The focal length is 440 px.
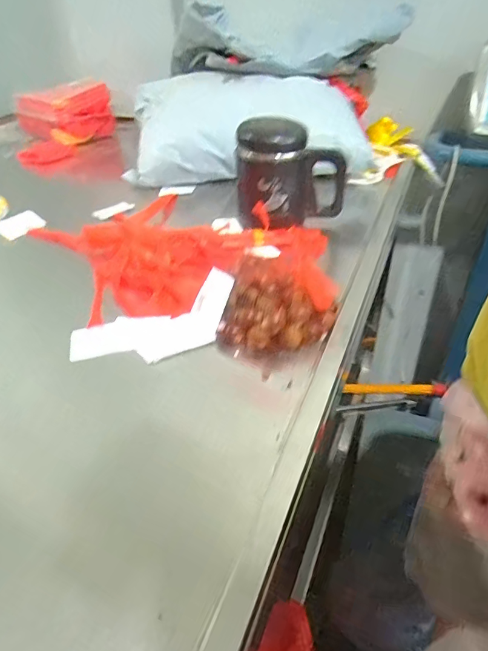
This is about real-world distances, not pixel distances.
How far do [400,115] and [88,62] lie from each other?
77.2 centimetres

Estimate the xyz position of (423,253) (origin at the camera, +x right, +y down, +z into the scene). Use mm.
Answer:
(430, -172, 1046)

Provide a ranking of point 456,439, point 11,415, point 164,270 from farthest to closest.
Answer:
point 11,415
point 164,270
point 456,439

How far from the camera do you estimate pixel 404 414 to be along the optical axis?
113.1 centimetres

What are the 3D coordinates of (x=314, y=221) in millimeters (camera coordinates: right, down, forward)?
(104, -153, 644)

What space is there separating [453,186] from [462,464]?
0.656 m

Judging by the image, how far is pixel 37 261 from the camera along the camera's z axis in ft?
3.487

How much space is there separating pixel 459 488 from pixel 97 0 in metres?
1.123

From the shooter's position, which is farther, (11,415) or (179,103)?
(11,415)

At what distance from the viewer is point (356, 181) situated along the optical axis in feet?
2.507

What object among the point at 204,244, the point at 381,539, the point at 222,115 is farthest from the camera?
the point at 381,539

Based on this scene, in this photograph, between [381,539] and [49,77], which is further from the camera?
[49,77]

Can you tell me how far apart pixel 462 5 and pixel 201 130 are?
44.6 cm

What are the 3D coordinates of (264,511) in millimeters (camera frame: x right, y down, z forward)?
(51, 468, 1101)

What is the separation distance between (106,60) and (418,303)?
3.147 feet

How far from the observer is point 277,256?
0.574 meters

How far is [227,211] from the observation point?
79.3cm

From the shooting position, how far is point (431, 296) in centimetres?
104.6

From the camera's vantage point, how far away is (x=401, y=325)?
3.708ft

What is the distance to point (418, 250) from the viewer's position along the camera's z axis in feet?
3.426

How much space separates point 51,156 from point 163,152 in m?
0.319

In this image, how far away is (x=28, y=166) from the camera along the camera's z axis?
91.3 cm
